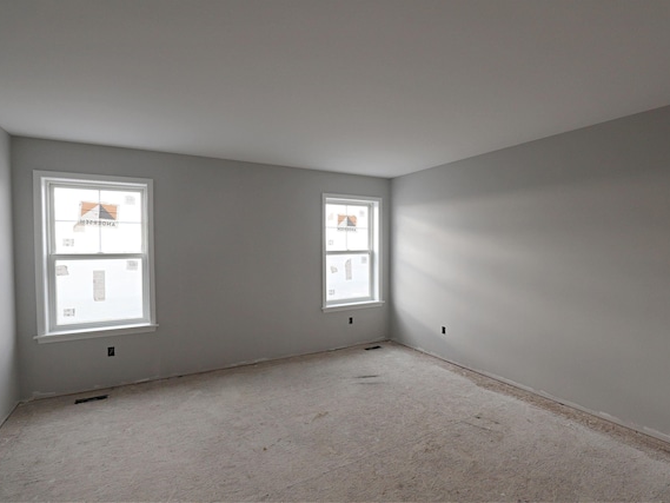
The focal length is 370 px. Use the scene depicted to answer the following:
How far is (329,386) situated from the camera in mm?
3803

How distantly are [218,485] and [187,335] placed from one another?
221 centimetres

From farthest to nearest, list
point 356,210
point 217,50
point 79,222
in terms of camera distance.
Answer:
point 356,210, point 79,222, point 217,50

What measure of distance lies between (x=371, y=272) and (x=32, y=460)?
4163mm

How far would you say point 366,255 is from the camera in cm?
558

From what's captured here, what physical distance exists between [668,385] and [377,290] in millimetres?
3479

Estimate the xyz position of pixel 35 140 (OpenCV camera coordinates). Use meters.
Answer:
(-2.81, -1.04, 3.54)

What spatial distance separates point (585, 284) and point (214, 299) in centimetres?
384

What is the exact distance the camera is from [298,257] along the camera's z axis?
4.89m

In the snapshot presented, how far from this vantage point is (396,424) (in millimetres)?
2990

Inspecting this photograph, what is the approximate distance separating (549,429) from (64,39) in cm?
406

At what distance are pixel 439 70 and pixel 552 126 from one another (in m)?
1.63

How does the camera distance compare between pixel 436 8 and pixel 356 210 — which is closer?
pixel 436 8

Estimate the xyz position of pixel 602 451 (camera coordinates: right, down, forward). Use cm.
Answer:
(192, 143, 255)

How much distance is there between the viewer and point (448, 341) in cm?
457

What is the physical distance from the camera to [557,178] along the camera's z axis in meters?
3.35

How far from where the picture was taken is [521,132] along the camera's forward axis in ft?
10.9

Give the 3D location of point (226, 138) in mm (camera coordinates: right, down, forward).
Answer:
(-1034, -1084, 3540)

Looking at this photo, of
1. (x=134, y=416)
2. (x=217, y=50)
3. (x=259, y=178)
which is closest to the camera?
(x=217, y=50)

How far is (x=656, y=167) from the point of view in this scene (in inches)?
106

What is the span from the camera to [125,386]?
12.7 feet

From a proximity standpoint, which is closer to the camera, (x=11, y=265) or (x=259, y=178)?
(x=11, y=265)
